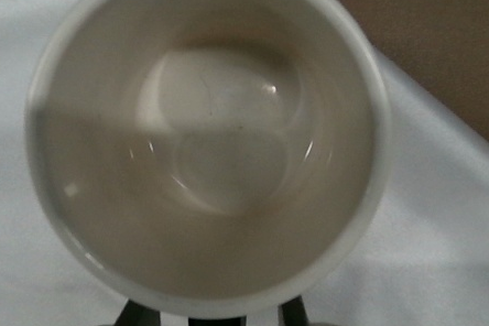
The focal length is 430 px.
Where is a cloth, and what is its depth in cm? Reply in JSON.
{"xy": [471, 265], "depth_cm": 19.1}
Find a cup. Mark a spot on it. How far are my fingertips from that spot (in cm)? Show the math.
Where the fingertips would meet: pixel (218, 301), depth ≈ 16.4 cm
Cup: pixel (207, 111), depth ≈ 18.5 cm
Forward = object depth − fingertip depth = 18.5 − 16.4 = 2.1 cm
Right of the fingertips ≈ -0.6 cm
Down from the fingertips ≈ -7.5 cm
Straight-line distance = √(forward² + right² + down²) = √(2.1² + (-0.6)² + (-7.5)²) = 7.8 cm
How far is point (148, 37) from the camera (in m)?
0.160
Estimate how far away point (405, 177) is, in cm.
19.2
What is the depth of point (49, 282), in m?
0.214
